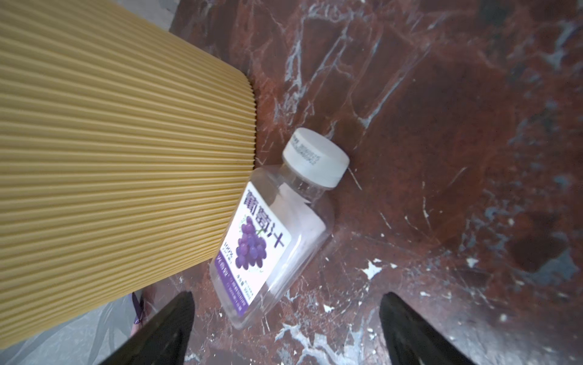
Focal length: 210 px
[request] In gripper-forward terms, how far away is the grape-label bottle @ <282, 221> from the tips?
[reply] 4.3 centimetres.
